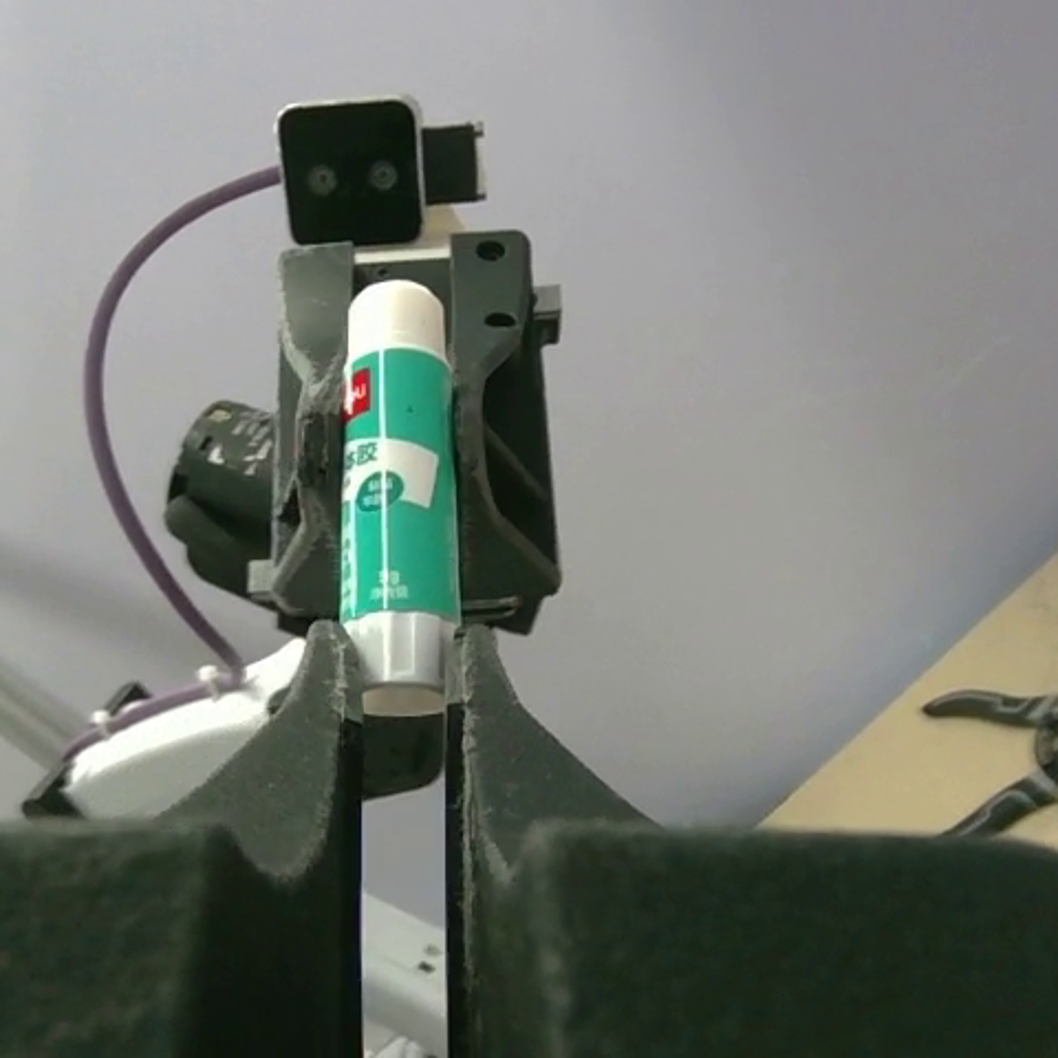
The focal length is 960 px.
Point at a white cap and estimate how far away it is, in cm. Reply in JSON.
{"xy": [397, 318], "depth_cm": 17.1}
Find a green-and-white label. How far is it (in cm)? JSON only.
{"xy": [397, 391], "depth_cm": 16.3}
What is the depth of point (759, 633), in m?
0.745
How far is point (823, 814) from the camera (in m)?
0.683
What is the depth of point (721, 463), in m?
0.711
